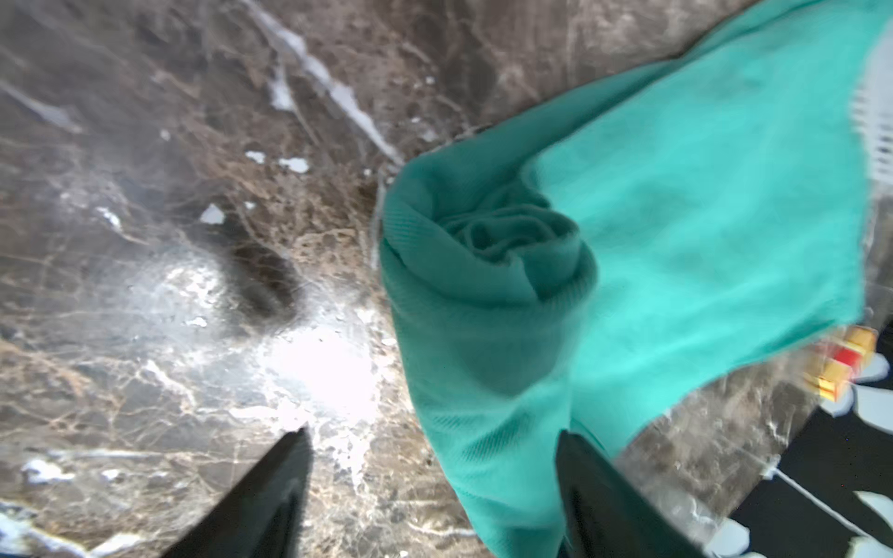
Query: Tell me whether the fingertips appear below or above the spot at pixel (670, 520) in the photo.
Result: Above.
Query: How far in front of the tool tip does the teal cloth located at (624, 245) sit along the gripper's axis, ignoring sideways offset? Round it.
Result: 0.08 metres.
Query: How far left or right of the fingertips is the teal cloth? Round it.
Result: Right by 0.09 metres.
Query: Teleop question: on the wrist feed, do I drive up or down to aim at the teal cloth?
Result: Up.
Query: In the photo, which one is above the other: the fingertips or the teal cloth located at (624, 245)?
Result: The teal cloth located at (624, 245).
